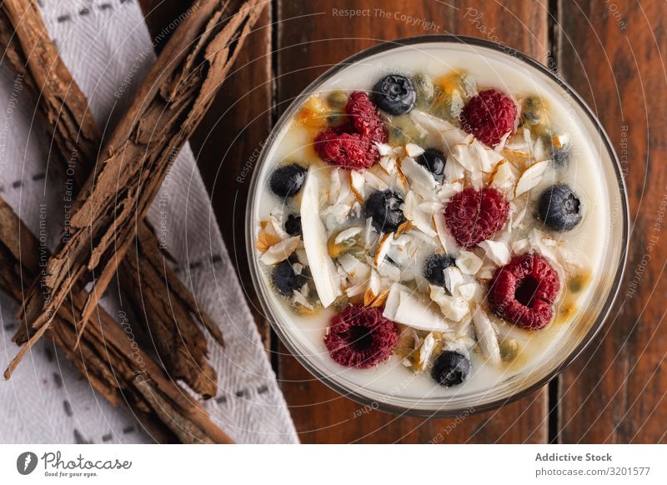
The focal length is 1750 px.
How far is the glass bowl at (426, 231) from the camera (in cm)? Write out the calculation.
Edge pixels: (245, 224), (628, 224)
Real size ≈ 12.6 cm
Size in pixels = 628 - 245 = 383 px
Depth = focal length · real size / size in pixels = 1750 · 12.6 / 383 = 57.6 cm
